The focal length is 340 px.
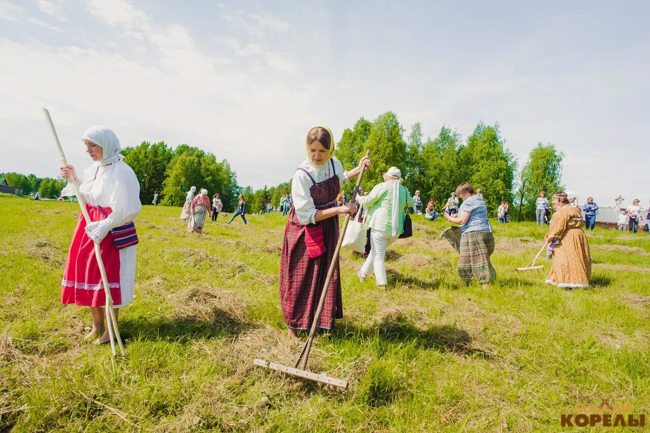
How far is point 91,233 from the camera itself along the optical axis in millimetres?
3268

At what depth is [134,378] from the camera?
2900 mm

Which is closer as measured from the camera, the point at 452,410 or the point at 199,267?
the point at 452,410

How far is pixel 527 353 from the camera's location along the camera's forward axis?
3.76 meters

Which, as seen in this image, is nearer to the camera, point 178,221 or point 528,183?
point 178,221

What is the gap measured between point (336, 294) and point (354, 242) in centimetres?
193

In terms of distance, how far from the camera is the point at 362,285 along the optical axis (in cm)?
611

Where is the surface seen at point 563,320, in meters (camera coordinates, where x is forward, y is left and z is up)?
(4.75, -3.35, -1.45)

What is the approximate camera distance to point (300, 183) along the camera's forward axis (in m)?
3.42

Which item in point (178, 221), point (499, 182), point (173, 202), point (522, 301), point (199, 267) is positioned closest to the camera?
point (522, 301)

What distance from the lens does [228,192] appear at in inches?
3071

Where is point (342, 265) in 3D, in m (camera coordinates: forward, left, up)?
(7.93, -0.40, -1.15)

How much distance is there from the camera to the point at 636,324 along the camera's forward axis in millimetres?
4730

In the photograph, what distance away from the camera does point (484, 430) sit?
2604mm

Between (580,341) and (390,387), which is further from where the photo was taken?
(580,341)

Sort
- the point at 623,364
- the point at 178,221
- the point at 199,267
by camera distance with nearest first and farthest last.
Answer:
1. the point at 623,364
2. the point at 199,267
3. the point at 178,221

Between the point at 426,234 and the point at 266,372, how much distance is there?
38.8ft

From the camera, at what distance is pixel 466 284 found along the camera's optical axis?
6543 millimetres

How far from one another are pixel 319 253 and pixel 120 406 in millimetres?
2084

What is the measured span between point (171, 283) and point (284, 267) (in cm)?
297

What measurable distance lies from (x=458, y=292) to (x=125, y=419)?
5.20 meters

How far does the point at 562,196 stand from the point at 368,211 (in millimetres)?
4372

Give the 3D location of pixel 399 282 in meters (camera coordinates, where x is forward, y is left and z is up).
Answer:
(6.33, -1.40, -1.23)
